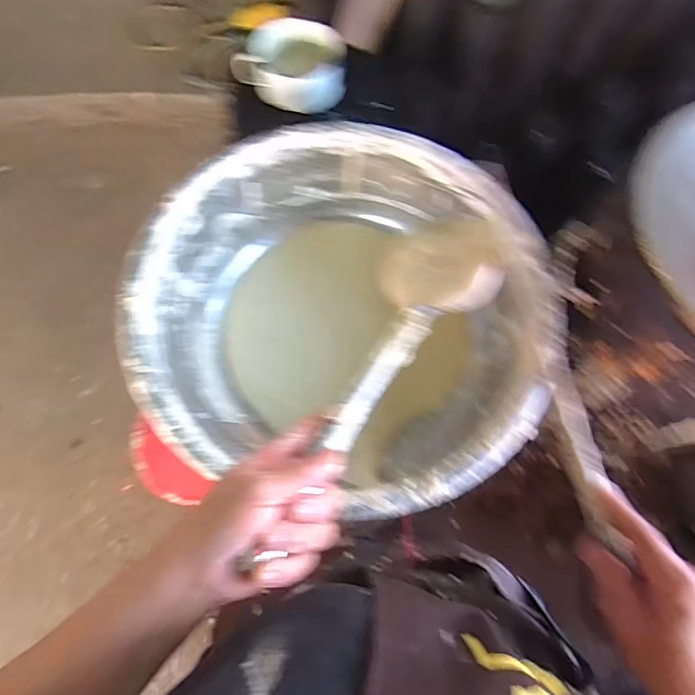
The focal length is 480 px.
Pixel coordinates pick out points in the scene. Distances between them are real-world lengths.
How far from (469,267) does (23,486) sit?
1371mm

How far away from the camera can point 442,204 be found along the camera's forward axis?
31.44 inches

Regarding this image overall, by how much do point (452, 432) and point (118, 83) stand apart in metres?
1.71

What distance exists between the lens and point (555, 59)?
953 mm

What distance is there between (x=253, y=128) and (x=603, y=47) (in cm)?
69.7

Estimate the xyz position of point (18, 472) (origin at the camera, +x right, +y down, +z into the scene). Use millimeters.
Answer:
(-883, 335, 1293)

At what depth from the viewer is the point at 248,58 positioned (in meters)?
0.87

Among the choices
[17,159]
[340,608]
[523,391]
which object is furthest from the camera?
[17,159]

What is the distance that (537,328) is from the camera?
65.6 centimetres

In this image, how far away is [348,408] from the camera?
349 millimetres

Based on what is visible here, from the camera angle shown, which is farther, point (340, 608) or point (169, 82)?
point (169, 82)

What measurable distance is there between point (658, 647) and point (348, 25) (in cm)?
126.6

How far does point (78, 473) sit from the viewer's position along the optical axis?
1308mm

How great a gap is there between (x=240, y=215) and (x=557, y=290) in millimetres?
513

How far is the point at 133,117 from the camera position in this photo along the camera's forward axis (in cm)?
158.7

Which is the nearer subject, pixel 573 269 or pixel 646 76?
pixel 573 269

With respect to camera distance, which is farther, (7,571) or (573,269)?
(7,571)

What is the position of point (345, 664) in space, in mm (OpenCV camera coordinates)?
(-1, 153, 232)

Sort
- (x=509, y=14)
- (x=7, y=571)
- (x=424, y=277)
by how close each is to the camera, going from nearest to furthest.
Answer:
(x=424, y=277) → (x=509, y=14) → (x=7, y=571)

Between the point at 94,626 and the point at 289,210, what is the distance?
2.285ft

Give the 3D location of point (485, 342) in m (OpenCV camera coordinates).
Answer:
(0.221, -0.008, 0.770)

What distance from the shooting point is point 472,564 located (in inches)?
15.96

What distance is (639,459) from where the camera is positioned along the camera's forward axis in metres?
1.10
